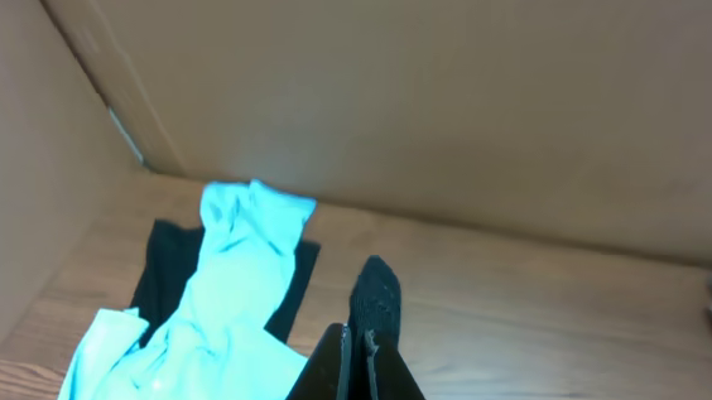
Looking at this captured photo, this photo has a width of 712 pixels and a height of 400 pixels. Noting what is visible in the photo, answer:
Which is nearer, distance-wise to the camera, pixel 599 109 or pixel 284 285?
pixel 599 109

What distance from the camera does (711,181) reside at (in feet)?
1.763

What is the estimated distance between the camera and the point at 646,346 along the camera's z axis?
0.625 meters

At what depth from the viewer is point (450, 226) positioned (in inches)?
29.82

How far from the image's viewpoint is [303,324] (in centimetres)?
63.3

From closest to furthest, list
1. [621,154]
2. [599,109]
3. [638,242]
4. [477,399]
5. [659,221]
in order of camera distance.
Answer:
[599,109] → [621,154] → [477,399] → [659,221] → [638,242]

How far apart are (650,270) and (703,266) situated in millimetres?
96

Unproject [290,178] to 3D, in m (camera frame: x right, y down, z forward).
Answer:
(-0.117, -0.039, 0.745)

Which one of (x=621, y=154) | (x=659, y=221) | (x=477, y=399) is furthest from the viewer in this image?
(x=659, y=221)

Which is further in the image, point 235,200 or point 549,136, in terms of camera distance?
point 235,200

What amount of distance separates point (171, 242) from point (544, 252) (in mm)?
650

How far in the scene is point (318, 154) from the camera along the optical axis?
0.668m

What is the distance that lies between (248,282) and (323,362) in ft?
1.992

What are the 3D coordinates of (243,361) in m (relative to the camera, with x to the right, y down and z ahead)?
(-0.158, 0.226, 0.573)

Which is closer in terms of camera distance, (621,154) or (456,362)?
(621,154)

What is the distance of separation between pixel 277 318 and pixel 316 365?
58.6cm

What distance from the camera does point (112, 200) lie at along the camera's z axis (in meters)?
0.774

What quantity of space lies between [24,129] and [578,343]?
877 millimetres

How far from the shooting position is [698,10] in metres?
0.366

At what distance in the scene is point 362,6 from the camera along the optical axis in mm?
437

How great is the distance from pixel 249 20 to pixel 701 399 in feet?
2.634

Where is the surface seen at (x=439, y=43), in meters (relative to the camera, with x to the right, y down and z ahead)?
(0.093, -0.173, 0.452)

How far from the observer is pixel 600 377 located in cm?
59.4
